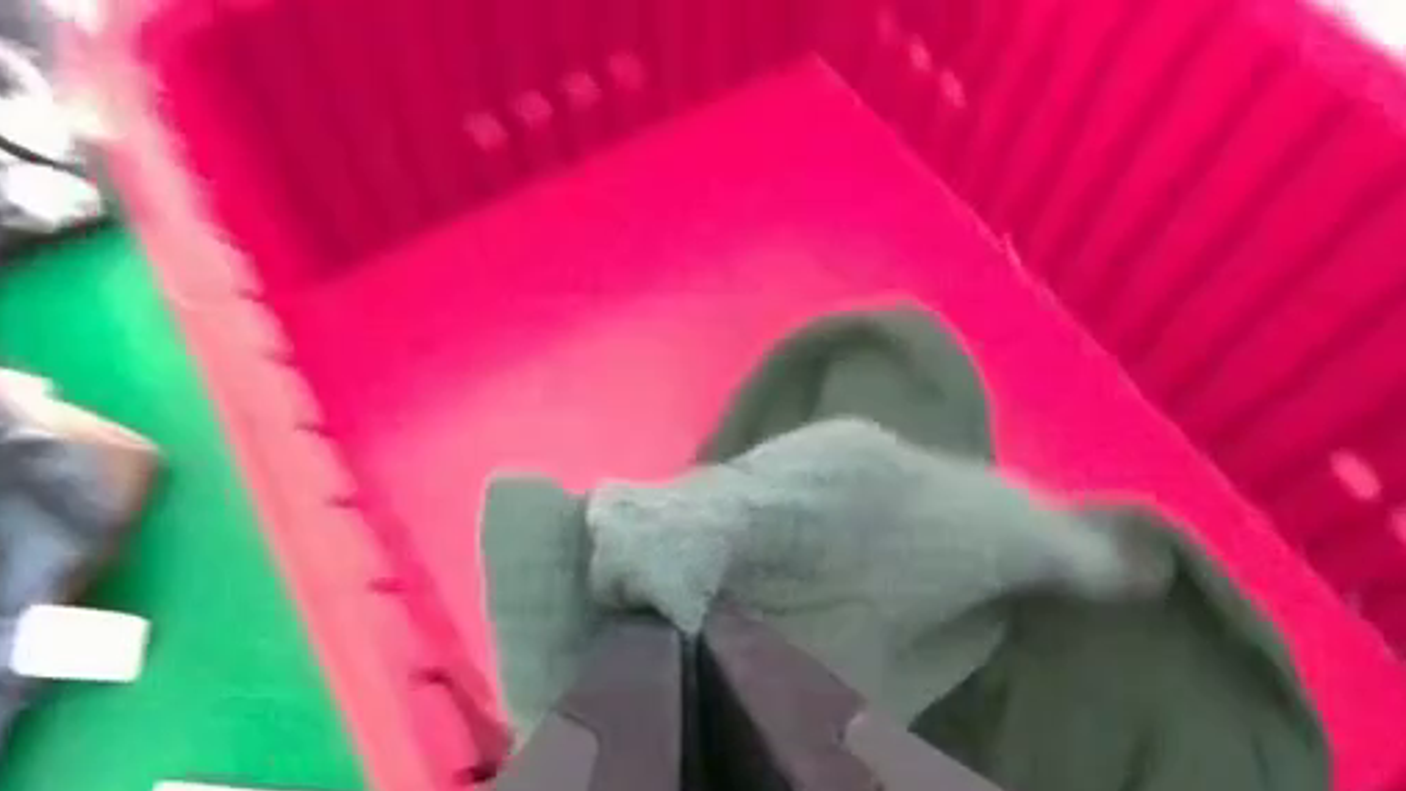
Looking at the picture, what's the actual width of the white tag at (x=76, y=642)?
a. 4 cm b. 34 cm c. 8 cm d. 16 cm
Answer: a
What is the distance between the camera and the white tag at (x=76, y=642)?
a. 81 cm b. 47 cm
Answer: b
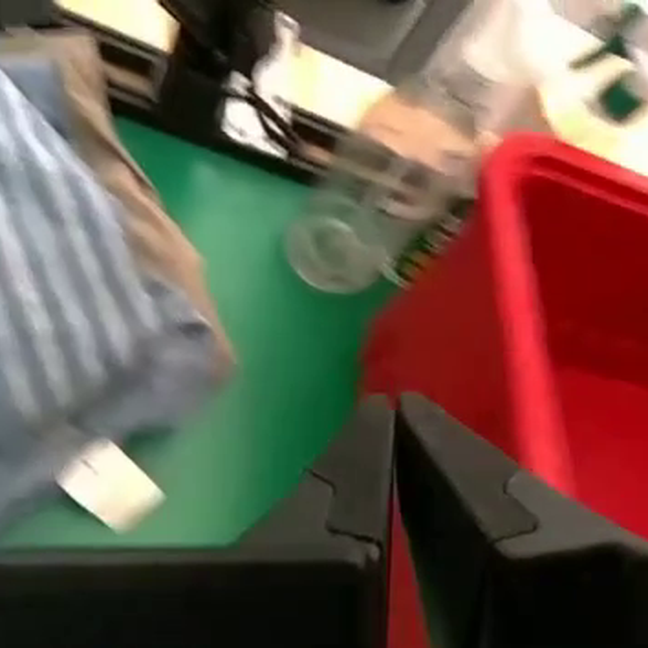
What is the distance between the camera and the green cloth at (x=224, y=465)?
a. 39 cm b. 58 cm
Answer: a
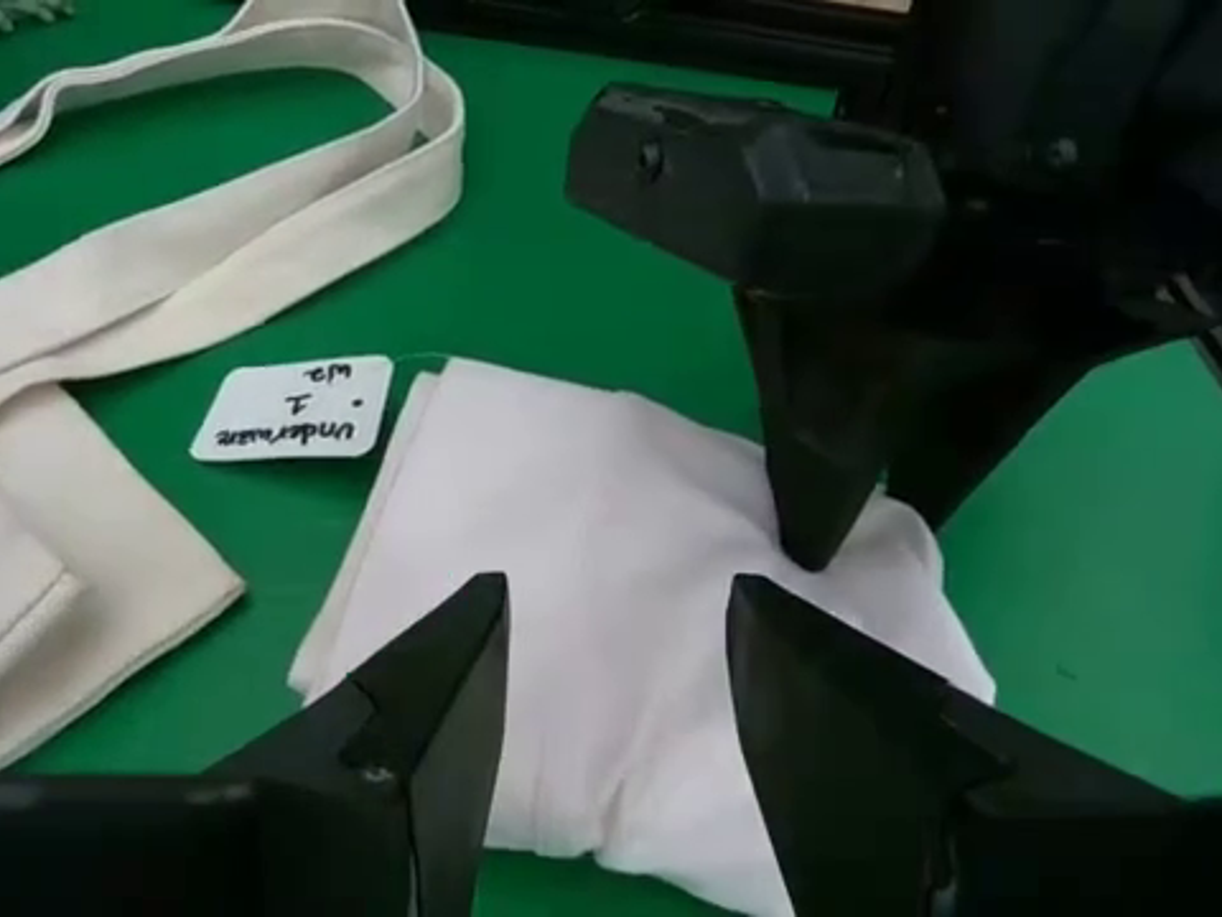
What is the distance between the camera and the white cloth at (x=556, y=485)?
a. 46 cm b. 20 cm c. 30 cm d. 13 cm
Answer: b
